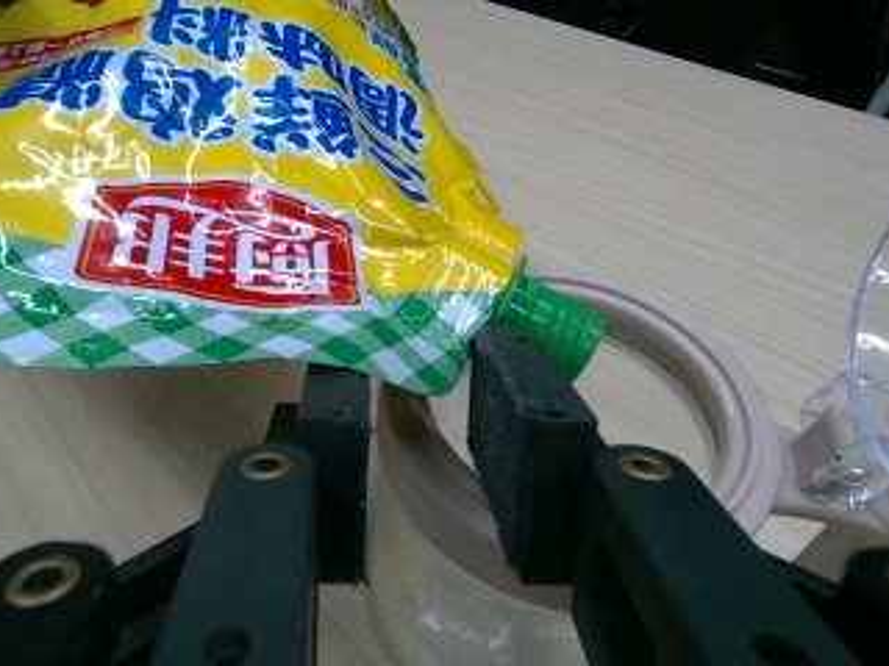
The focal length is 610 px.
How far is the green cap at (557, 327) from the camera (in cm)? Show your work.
Actual size: about 1.7 cm
Endpoints: (505, 292), (592, 350)
Size in the image = sqrt((592 - 505)^2 + (350 - 292)^2) = 105 px
Distance = focal length * actual size / size in the image = 610 * 1.7 / 105 = 9.9 cm
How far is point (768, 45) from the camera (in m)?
1.548
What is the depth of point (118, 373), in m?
0.248
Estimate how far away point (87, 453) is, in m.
0.220
